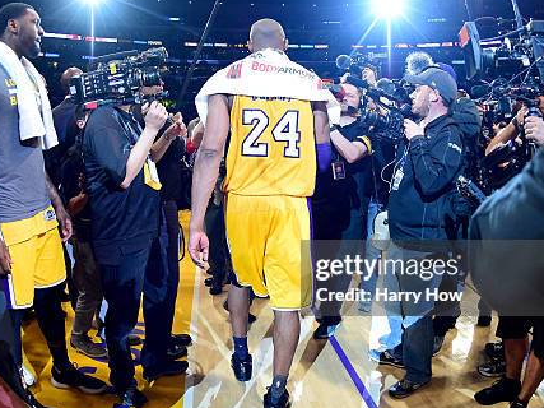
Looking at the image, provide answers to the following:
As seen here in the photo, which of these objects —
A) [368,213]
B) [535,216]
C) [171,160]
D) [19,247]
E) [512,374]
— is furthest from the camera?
[368,213]

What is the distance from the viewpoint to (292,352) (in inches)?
123

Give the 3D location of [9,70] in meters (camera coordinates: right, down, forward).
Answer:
(-1.35, -0.69, 2.60)

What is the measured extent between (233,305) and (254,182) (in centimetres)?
83

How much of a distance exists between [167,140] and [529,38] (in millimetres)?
2286

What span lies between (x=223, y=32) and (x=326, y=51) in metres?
4.33

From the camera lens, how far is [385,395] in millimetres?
3340

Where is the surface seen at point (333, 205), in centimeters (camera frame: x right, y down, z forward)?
(49, 1, 434)

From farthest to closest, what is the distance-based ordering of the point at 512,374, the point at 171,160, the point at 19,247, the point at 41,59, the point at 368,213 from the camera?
the point at 41,59, the point at 368,213, the point at 171,160, the point at 512,374, the point at 19,247

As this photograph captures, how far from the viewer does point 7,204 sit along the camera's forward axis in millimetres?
2589

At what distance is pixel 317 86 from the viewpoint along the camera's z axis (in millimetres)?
3265

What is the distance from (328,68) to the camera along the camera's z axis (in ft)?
70.0

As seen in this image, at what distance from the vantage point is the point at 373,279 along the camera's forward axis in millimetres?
4827

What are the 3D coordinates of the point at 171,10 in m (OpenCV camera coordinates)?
(-3.43, -6.58, 17.60)

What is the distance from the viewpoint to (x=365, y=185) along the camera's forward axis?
4507 millimetres

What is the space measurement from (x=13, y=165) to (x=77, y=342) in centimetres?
167

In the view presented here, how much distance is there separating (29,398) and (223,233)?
2.79 metres

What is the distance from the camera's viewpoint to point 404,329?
3.37 m

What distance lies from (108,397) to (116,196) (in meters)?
1.24

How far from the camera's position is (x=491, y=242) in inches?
34.3

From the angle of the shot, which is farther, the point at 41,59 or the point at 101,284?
the point at 41,59

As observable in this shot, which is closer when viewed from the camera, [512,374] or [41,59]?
[512,374]

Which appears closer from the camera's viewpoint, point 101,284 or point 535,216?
point 535,216
